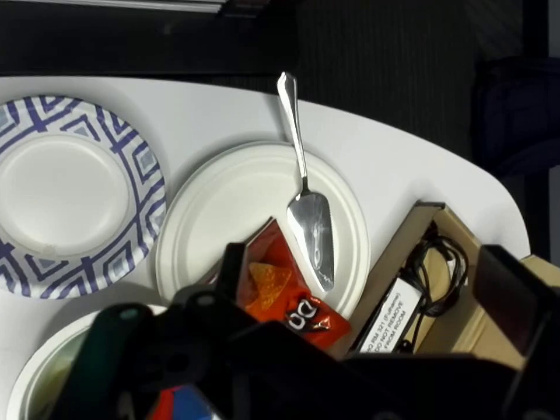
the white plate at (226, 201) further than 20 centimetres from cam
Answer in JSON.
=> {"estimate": true}
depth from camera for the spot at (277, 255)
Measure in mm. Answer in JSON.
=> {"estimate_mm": 387}
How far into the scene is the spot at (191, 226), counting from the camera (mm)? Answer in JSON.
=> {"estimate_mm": 379}
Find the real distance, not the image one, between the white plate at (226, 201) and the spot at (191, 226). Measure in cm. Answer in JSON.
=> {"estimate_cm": 3.9}
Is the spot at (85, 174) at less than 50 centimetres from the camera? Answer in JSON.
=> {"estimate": true}
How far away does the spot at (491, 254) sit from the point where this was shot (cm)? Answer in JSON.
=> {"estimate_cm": 14.8}
